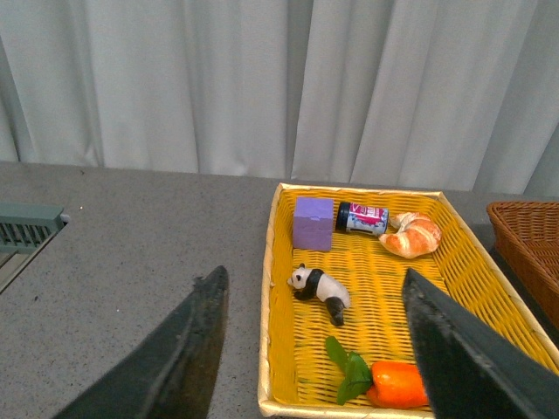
**Question:** distance camera pixel 479,346
A: 14 centimetres
B: 7 centimetres
C: 2 centimetres
D: 3 centimetres
**Answer:** B

**Question:** How far is pixel 288,332 away from pixel 495,359?
A: 17 centimetres
B: 34 centimetres
**Answer:** B

**Question:** Estimate how far from the lens pixel 169,306 is.
A: 92 centimetres
B: 192 centimetres
C: 44 centimetres
**Answer:** C

**Question:** depth from camera for pixel 535,336
A: 100 centimetres
B: 21 centimetres
C: 60 centimetres
D: 35 centimetres
**Answer:** D

**Question:** Tell me how much more distant pixel 288,332 is than pixel 404,383.
A: 6 centimetres
B: 9 centimetres
**Answer:** A

**Question:** Can you tell me whether pixel 495,359 or pixel 291,352 is closer to the camera?
A: pixel 495,359
B: pixel 291,352
**Answer:** A

